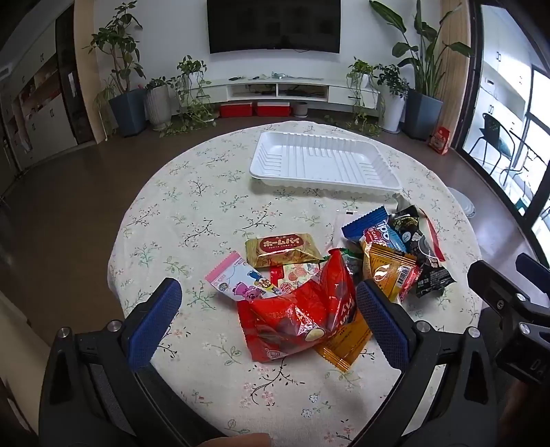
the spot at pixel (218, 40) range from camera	156.2 cm
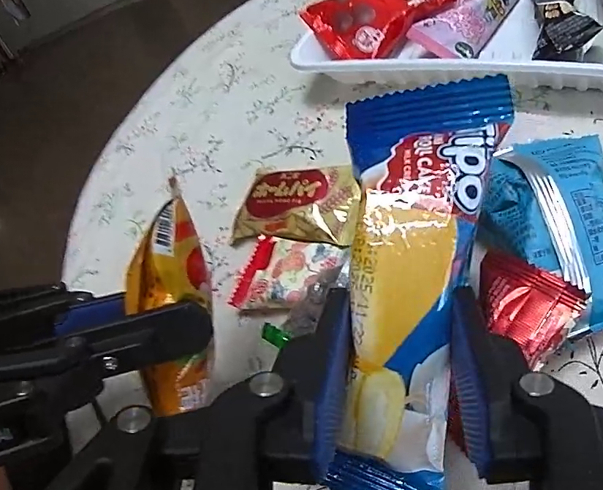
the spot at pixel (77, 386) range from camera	12.7 cm
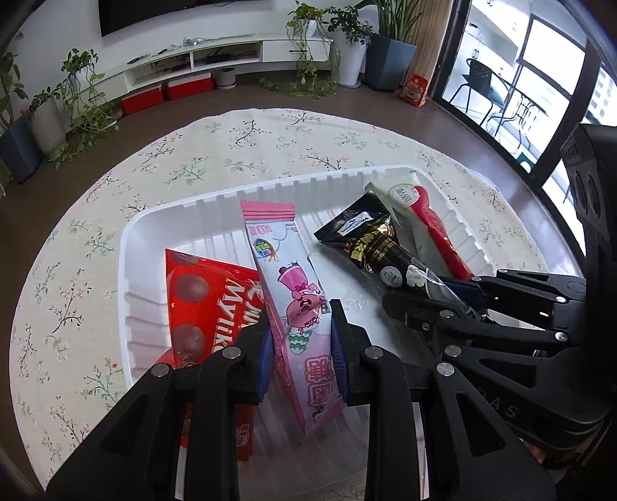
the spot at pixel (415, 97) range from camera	159.7 cm
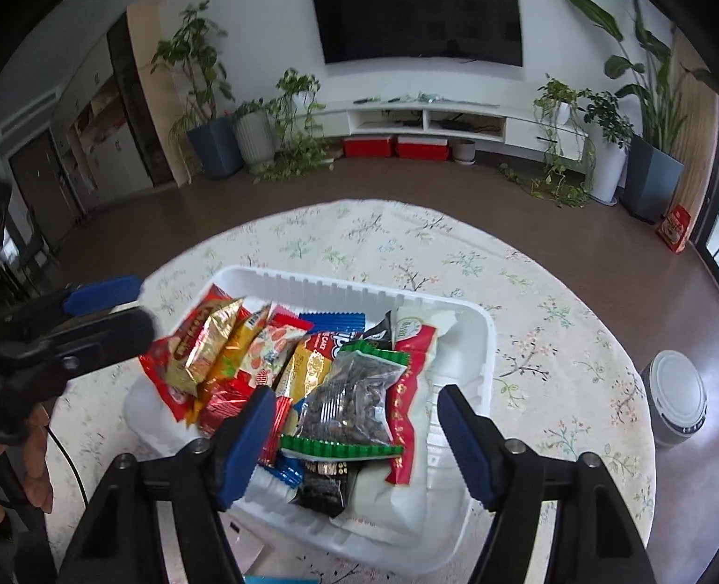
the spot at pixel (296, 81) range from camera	154.3 cm
